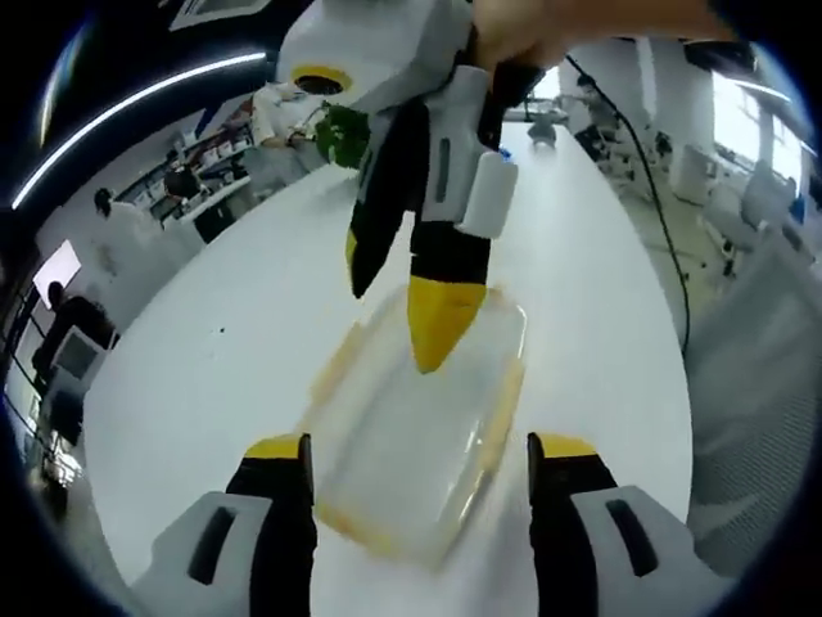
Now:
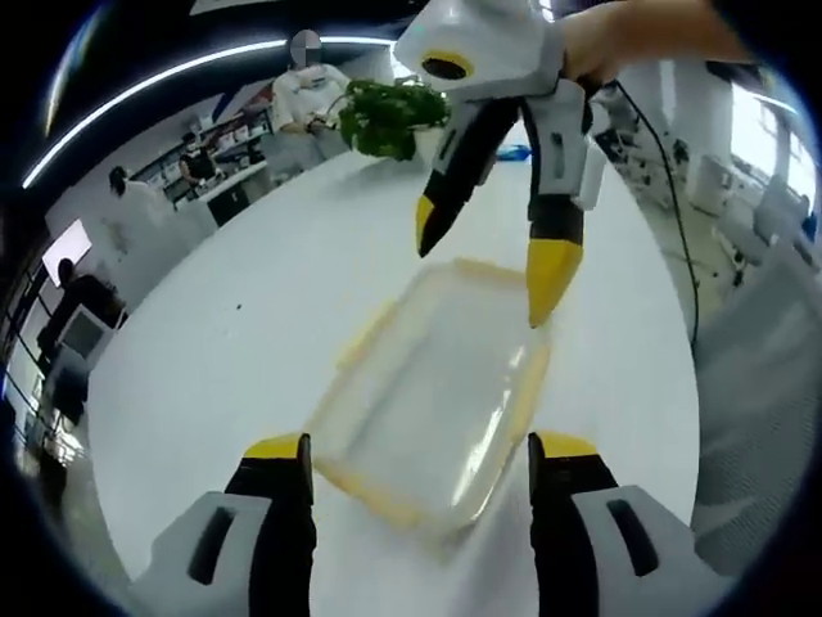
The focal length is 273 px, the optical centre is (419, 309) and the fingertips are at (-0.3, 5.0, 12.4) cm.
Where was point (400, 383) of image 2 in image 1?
[376, 407]
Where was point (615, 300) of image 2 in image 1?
[596, 299]
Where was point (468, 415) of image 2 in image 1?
[445, 436]
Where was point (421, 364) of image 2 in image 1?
[396, 385]
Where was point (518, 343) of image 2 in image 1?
[493, 355]
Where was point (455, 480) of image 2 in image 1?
[435, 502]
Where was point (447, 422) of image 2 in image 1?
[424, 443]
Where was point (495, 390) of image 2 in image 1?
[471, 405]
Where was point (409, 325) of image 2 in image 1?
[380, 349]
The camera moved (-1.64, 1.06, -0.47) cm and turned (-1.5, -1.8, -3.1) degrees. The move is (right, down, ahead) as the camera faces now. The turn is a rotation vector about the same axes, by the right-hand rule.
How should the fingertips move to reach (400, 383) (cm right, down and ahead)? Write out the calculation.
In image 1: (376, 407)
Lens distortion: small
Without the rotation = (376, 407) rotated by (1.5, 1.8, 3.1) degrees = (380, 396)
Disparity in x = 380 - 400 = -20 px
Pixels from centre = 380 - 419 = -39 px
Depth = (focal length * move right - pixels from centre * move ahead) / disparity = (273 * (-1.64) - (-39) * (-0.47)) / (-20) = (-447.72 - 18.33) / (-20) = -466.05 / (-20) = 23.3 cm
Right of the camera: about -1.7 cm
Down from the camera: about 6.5 cm
From the fingertips = (right, down, depth) - fingertips = (-1.7, 6.5, 23.3) - (-0.3, 5.0, 12.4) = (-1.4, 1.5, 10.9) cm
Is that point where the fingertips would close? no
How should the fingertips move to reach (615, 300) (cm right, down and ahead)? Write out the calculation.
In image 1: (596, 299)
Lens distortion: too large to triangulate
Depth: about 24.9 cm
Right of the camera: about 22.1 cm
Down from the camera: about -1.0 cm
From the fingertips = (right, down, depth) - fingertips = (22.1, -1.0, 24.9) - (-0.3, 5.0, 12.4) = (22.4, -6.0, 12.5) cm
Is that point where the fingertips would close? no
